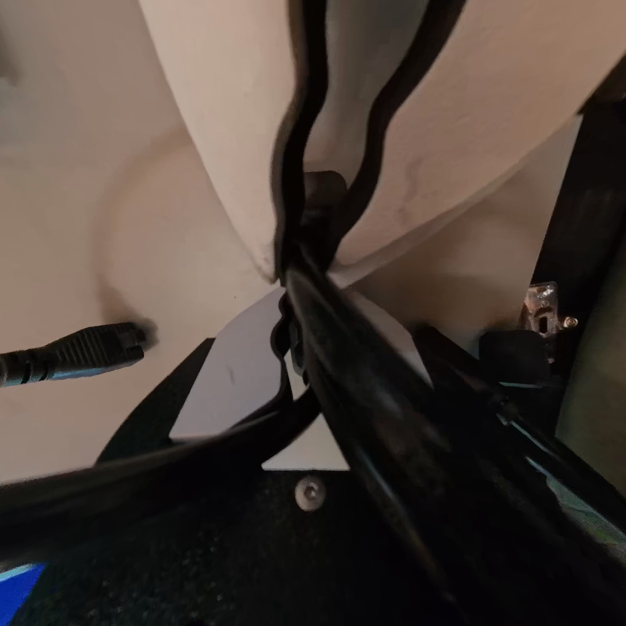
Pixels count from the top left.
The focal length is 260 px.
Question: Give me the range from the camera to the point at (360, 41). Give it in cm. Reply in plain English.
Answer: From where the picture was taken, the point at (360, 41) is about 11.9 centimetres away.

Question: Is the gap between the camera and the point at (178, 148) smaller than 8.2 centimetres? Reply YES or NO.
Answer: NO

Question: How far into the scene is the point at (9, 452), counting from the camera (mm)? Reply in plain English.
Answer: From the viewpoint of this photo, the point at (9, 452) is 239 millimetres away.

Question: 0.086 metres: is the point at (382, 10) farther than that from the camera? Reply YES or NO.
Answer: YES

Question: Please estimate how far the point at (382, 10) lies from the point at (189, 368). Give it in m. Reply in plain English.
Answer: The 3D distance between the point at (382, 10) and the point at (189, 368) comes to 0.167 metres.

